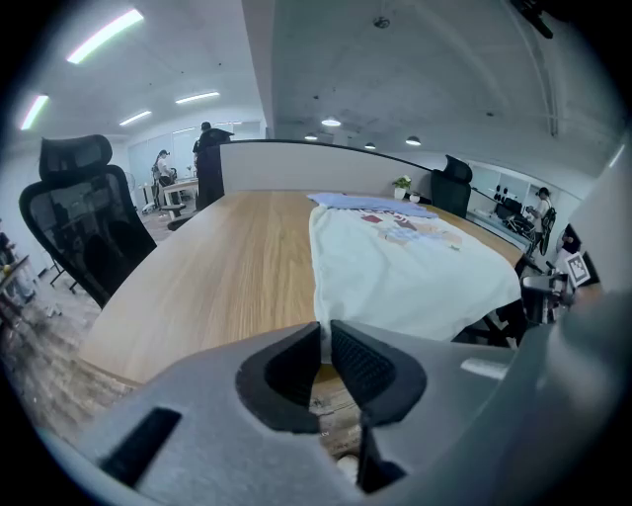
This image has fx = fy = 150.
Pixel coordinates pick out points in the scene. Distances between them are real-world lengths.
**How far is the spot at pixel 311,318 away from the spot at pixel 244,229? A rough figure will do.**
approx 23 cm

**Which would the camera see as farther away: the spot at pixel 408,197 or the shirt at 396,266?**
That's the spot at pixel 408,197.

